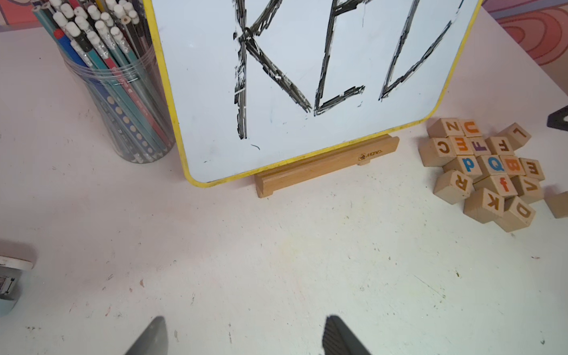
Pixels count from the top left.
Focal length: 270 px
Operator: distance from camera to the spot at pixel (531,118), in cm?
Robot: About 54.2 centimetres.
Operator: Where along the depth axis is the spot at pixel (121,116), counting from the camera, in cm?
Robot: 25.1 centimetres.
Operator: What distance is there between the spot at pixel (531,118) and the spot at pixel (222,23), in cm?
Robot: It comes to 58.4 centimetres.
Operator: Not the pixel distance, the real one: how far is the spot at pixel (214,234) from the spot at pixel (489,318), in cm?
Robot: Around 34.4 centimetres, point to point.
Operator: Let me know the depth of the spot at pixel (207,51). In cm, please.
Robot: Maybe 20.8 centimetres.
